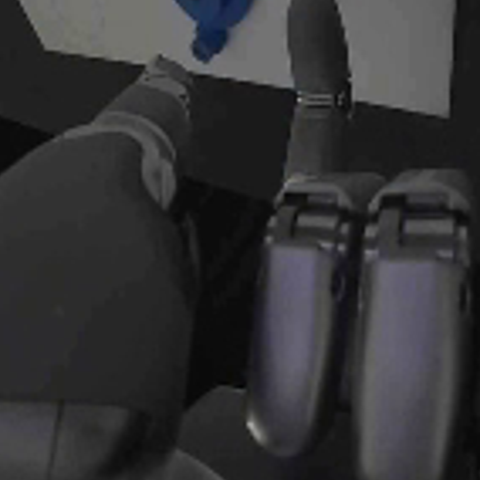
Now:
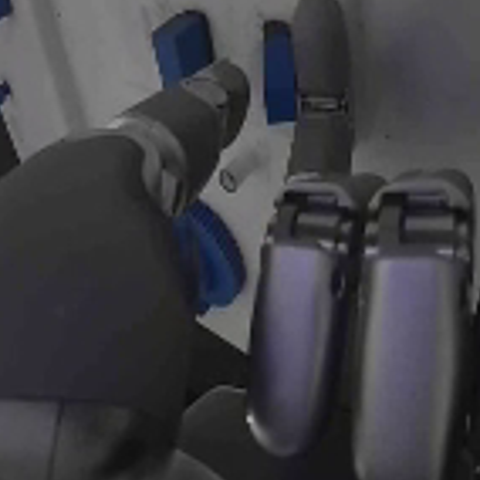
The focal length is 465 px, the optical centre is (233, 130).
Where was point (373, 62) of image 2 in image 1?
out of view
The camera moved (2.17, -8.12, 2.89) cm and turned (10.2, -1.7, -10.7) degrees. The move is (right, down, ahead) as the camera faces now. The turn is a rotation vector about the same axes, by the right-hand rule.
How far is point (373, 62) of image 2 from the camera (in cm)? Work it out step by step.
Match in image 1: out of view, so can't triangulate
Estimated depth ≈ 13.9 cm
